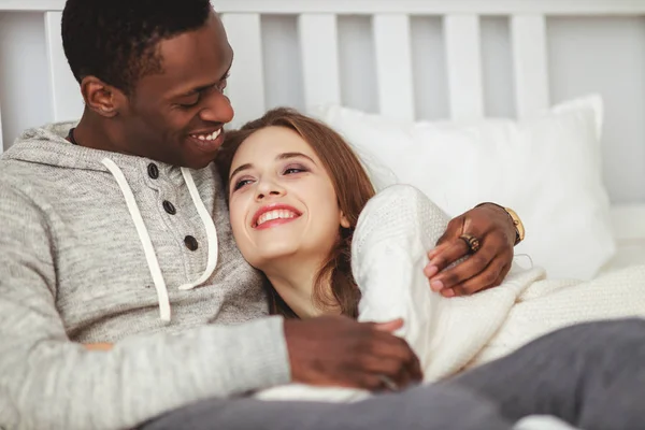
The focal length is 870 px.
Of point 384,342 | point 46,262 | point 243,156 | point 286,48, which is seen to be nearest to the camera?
point 384,342

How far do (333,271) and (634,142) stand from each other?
3.60ft

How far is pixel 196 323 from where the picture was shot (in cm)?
124

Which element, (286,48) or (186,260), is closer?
(186,260)

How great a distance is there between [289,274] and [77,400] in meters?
0.50

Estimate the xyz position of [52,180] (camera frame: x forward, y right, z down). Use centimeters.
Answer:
(123, -38, -5)

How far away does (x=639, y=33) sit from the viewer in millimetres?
2129

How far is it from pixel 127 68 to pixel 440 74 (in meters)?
0.95

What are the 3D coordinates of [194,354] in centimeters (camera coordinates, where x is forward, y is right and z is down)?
(92, -14, 15)

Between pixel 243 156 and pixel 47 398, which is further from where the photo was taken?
pixel 243 156

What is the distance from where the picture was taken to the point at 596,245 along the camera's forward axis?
1.67 m

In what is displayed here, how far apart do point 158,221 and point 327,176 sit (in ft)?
0.90

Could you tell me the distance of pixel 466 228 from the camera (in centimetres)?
124

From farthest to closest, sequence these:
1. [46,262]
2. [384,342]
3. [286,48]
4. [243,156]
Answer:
[286,48] > [243,156] > [46,262] > [384,342]

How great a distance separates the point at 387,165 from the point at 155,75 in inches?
21.6

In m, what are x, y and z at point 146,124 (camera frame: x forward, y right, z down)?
(1.26, -0.25, -0.13)

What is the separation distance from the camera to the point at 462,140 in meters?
1.67

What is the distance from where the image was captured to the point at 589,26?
210 centimetres

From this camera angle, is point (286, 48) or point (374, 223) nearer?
point (374, 223)

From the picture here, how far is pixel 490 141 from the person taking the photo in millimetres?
1685

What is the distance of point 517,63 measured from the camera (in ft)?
6.33

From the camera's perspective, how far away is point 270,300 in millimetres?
1455

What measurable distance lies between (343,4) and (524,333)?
0.89m
